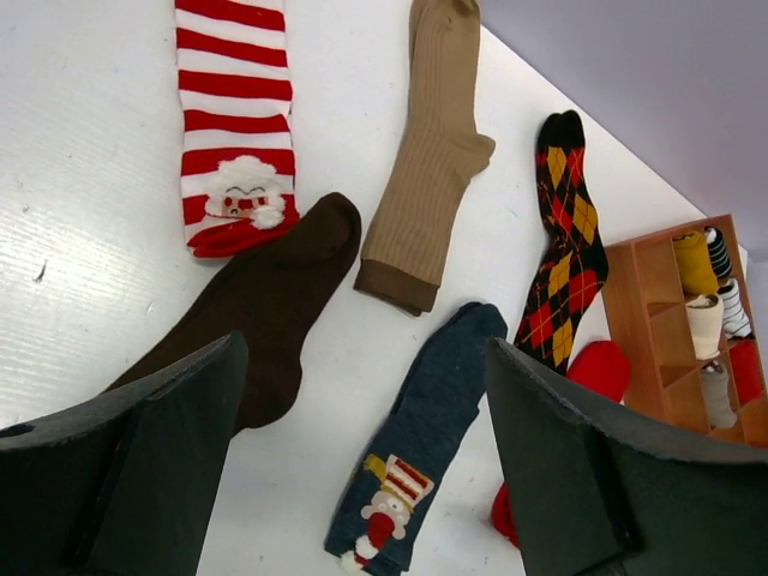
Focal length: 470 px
Suppose someone at the camera is told the dark brown sock @ column 273, row 288 is leftward of the navy sock @ column 393, row 486. Were they told the truth?
=> Yes
If the arm slides the navy sock @ column 393, row 486 to the left in the image, does that move it away from or toward the red-white striped sock @ column 238, row 162?
=> Toward
Suppose a hand presses on the camera-view right side of the dark brown sock @ column 273, row 288 and shoves it sideways; will the dark brown sock @ column 273, row 288 go away from the gripper or toward the gripper?
=> Away from the gripper
Taking leftward in the camera view as positive, is the sideways position of the red-white striped sock @ column 238, row 162 minus that of the gripper positive or negative?
=> Positive
